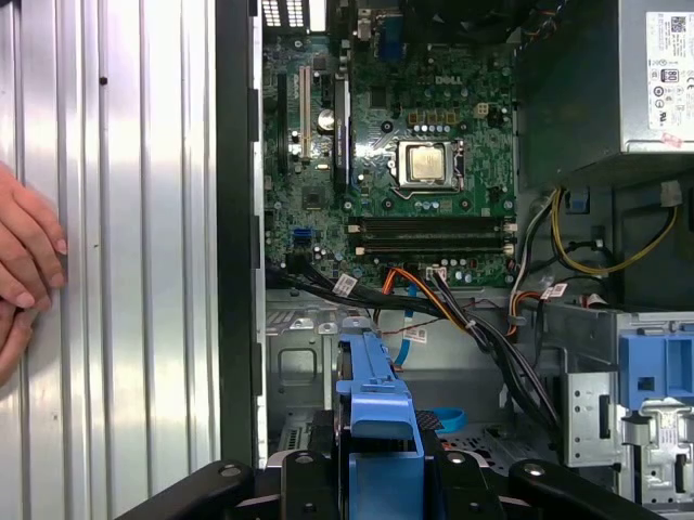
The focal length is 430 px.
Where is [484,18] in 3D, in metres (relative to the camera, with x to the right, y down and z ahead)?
(0.110, -0.196, 0.336)

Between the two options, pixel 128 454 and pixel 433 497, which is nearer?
pixel 433 497

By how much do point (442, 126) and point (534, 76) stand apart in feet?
0.304

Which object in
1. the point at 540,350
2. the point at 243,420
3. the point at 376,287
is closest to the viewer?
the point at 243,420

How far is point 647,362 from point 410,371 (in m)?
0.214

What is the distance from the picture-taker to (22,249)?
1.243 feet

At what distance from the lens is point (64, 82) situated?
41.9 centimetres

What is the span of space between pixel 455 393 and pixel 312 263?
0.649 ft

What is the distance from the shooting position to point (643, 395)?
10.57 inches

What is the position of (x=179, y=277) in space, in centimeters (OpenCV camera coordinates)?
(-16.3, 1.1, 42.2)

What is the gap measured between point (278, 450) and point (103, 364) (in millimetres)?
197

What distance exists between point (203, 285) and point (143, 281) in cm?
5.9

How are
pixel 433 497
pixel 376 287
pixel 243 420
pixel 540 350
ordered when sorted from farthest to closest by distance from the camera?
pixel 376 287 → pixel 540 350 → pixel 243 420 → pixel 433 497

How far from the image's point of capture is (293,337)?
16.76 inches

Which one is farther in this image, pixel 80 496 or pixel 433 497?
pixel 80 496

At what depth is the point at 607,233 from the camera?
0.435 meters

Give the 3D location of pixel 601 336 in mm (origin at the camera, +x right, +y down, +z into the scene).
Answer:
(176, 48, 293)

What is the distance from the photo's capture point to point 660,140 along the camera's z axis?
11.05 inches

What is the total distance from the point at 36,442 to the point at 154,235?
9.11 inches

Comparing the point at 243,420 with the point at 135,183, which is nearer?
the point at 243,420

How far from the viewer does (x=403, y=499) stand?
0.115m

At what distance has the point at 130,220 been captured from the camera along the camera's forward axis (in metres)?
0.421

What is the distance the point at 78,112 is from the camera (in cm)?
42.0
